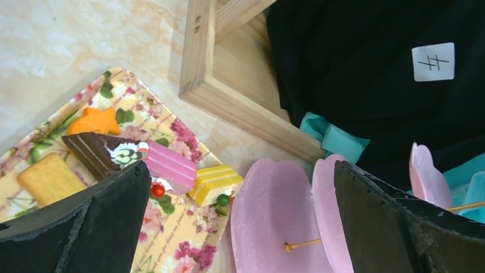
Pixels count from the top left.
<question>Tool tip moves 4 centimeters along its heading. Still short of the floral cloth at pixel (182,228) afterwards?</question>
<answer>Yes</answer>
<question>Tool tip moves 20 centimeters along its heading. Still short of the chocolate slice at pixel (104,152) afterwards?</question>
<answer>No</answer>
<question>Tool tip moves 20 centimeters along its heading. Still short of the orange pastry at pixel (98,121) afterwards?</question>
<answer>No</answer>
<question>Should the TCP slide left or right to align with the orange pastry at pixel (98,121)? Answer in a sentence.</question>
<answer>The orange pastry at pixel (98,121) is positioned to the gripper's left.</answer>
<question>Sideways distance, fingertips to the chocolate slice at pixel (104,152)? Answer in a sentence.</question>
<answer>The TCP must translate sideways to align with the chocolate slice at pixel (104,152), by 112 millimeters to the left.</answer>
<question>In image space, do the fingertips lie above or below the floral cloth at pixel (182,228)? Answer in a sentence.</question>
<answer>The fingertips appear above the floral cloth at pixel (182,228) in the frame.</answer>
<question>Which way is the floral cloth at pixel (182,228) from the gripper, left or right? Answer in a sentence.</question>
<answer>For alignment with the floral cloth at pixel (182,228), the direction of travel is left.</answer>
